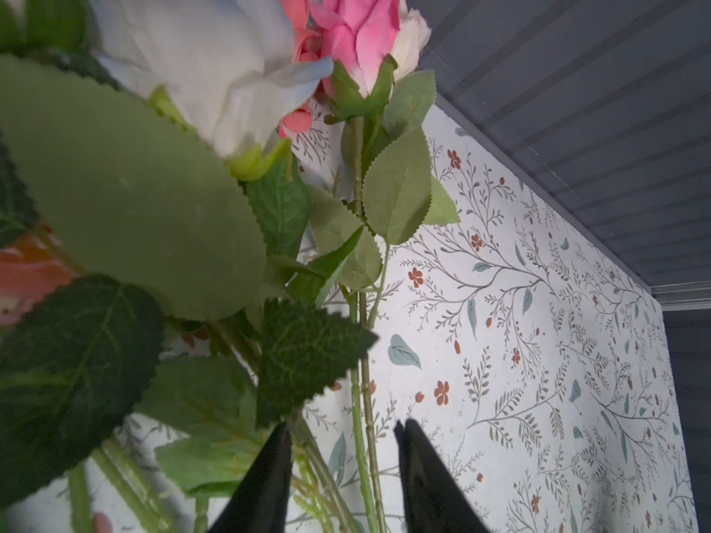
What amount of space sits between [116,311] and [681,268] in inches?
31.99

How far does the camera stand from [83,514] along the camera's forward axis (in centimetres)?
10.4

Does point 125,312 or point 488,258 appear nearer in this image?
point 125,312

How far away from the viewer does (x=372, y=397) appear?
18.6 centimetres

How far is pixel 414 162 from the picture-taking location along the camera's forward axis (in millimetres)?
181

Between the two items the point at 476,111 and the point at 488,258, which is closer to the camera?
the point at 488,258

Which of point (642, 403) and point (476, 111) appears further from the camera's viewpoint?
point (642, 403)

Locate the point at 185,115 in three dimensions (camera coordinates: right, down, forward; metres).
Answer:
(-0.046, -0.039, 0.080)

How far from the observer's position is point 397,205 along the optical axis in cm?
17.4

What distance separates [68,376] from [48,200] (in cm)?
3.6

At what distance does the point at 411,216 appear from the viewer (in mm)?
176

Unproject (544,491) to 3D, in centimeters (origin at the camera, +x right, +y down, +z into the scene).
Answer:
(16.8, 18.8, 27.3)

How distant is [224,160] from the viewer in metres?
0.093

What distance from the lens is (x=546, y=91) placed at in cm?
30.9

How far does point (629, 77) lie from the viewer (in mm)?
285

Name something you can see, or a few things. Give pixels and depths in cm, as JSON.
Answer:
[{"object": "white bloom", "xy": [214, 59], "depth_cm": 8.0}]

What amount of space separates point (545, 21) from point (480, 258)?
192 mm

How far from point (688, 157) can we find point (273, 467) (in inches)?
19.99
